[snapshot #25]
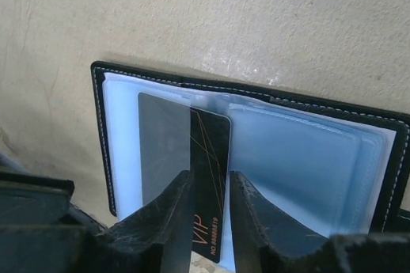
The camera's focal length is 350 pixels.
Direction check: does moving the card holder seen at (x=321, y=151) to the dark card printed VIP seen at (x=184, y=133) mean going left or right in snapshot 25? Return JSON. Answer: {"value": "left"}
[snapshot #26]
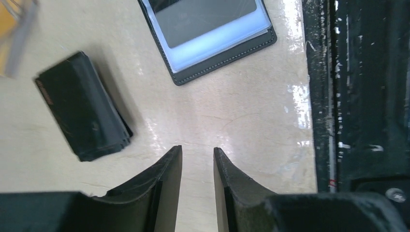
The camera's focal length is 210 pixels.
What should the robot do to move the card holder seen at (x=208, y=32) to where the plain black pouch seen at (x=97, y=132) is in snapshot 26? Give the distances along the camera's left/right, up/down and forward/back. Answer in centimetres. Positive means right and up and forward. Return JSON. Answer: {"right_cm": -11, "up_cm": -9, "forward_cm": 2}
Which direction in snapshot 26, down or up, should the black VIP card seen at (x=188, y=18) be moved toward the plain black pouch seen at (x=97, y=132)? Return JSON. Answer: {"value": "down"}
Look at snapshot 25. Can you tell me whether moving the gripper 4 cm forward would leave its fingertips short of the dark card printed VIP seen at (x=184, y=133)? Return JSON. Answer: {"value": false}
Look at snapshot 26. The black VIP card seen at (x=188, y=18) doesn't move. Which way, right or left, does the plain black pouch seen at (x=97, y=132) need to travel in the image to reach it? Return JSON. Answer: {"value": "right"}
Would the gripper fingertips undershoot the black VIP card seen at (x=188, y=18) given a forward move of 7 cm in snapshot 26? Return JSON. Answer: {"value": true}
